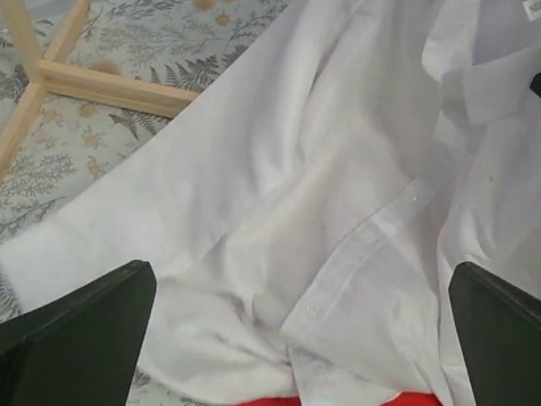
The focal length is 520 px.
For the spot at pixel [509, 32] versus the spot at pixel [60, 337], the deeper object is the spot at pixel [509, 32].
For the spot at pixel [8, 130] versus the spot at pixel [206, 201], the deeper object is the spot at pixel [8, 130].
For the spot at pixel [151, 100] versus the spot at pixel [336, 329], the deeper object is the spot at pixel [151, 100].
The spot at pixel [21, 356] has a depth from the camera of three inches.
In the real scene, the spot at pixel [60, 337] and the spot at pixel [206, 201] are separated by thirteen inches, point to point.
